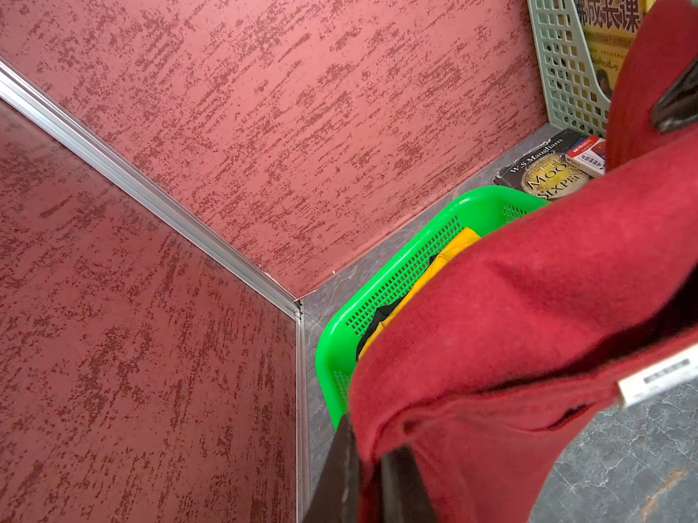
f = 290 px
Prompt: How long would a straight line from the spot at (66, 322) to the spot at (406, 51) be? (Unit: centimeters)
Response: 61.3 centimeters

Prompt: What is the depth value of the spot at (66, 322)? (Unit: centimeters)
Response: 37.1 centimeters

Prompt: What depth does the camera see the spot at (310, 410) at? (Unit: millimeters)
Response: 531 millimeters

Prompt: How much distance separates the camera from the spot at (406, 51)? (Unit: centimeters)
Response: 50.6 centimeters

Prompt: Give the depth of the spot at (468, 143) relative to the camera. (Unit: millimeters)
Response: 617 millimeters

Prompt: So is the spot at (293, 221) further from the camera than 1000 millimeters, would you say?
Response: no

